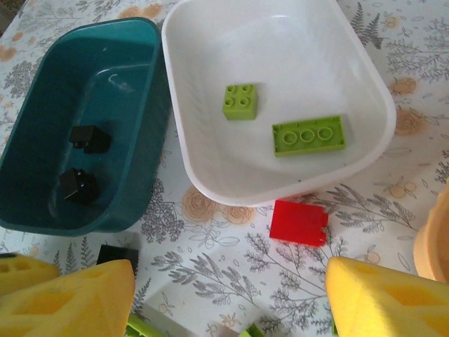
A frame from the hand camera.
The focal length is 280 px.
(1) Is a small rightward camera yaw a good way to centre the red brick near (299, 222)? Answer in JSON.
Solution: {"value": "yes"}
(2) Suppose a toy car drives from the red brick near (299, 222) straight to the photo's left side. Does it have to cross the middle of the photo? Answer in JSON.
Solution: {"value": "yes"}
